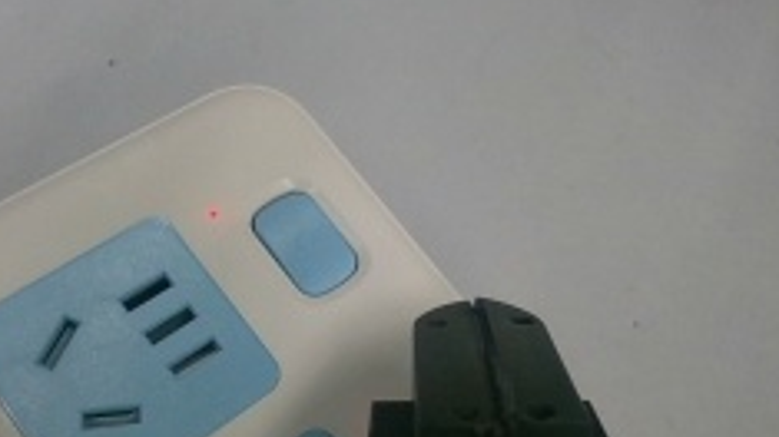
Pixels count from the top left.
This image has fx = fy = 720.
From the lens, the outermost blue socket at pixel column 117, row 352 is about 10.6 centimetres away.
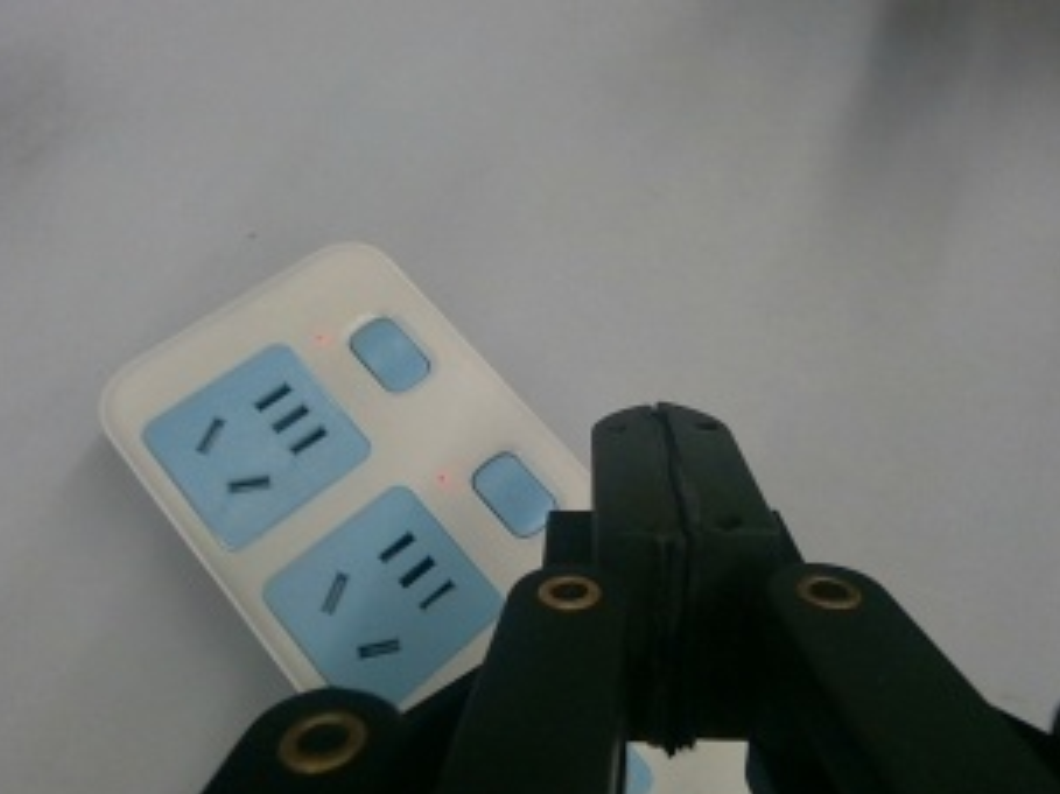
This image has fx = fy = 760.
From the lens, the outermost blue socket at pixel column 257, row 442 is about 15.5 centimetres away.
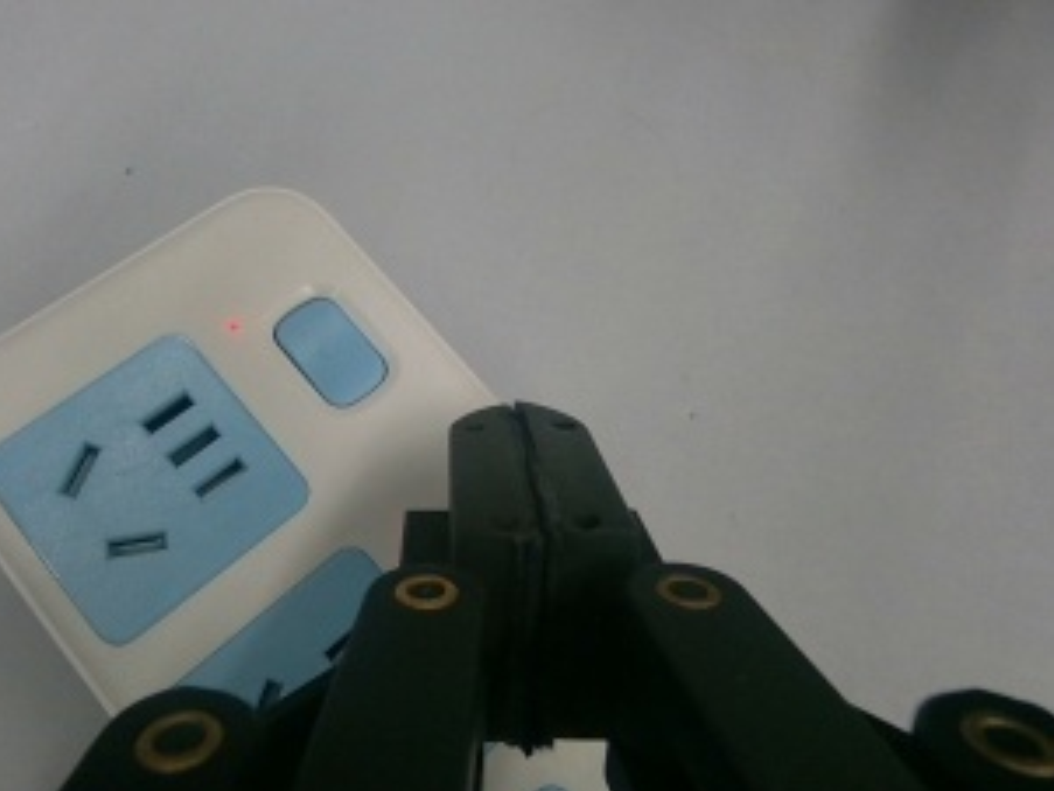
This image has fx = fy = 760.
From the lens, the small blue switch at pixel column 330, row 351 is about 11.9 centimetres away.
